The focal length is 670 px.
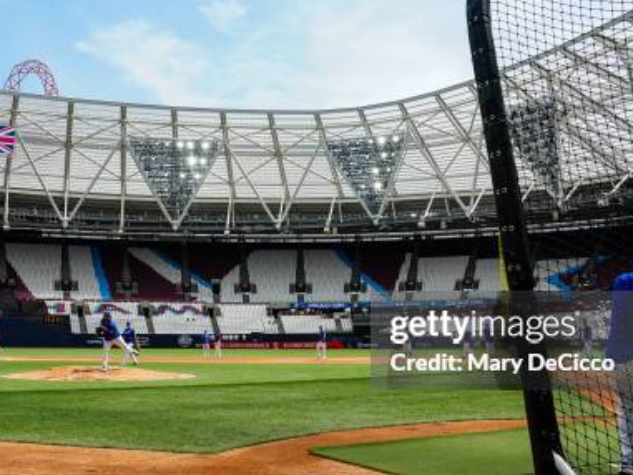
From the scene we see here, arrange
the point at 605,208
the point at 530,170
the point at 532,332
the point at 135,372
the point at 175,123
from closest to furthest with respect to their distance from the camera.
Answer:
1. the point at 532,332
2. the point at 530,170
3. the point at 605,208
4. the point at 135,372
5. the point at 175,123

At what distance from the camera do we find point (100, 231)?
164 feet

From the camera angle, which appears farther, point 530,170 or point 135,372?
point 135,372

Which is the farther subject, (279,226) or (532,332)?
(279,226)

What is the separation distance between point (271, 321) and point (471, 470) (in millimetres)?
45414

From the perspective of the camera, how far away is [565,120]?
739cm

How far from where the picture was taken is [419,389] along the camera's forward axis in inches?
664

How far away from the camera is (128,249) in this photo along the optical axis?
55.2m

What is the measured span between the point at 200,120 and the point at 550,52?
42508 millimetres

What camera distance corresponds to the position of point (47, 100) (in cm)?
4300

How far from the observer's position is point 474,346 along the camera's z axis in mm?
32367

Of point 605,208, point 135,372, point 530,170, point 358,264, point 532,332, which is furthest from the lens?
point 358,264

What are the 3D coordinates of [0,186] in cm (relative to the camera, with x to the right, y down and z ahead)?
(-2266, -363, 4678)

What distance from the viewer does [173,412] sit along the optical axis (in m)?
11.4

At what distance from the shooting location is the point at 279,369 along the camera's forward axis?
83.1 ft

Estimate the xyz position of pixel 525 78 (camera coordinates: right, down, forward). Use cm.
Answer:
(188, -143, 612)

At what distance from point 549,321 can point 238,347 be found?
143ft

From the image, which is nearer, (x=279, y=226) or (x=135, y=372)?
(x=135, y=372)

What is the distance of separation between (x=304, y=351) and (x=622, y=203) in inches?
1461

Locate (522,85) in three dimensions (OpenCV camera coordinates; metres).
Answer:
(1.84, -1.36, 6.08)

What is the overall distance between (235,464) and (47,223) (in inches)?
1803

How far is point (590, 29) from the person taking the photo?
21.9 feet

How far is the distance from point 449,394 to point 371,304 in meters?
39.3
